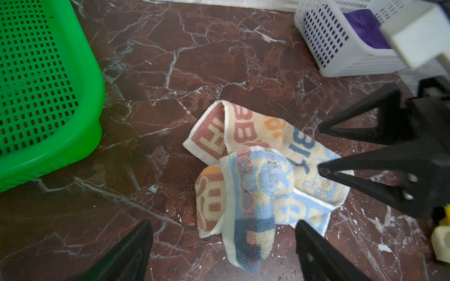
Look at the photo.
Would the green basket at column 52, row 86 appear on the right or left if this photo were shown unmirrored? left
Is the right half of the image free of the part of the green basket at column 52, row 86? yes
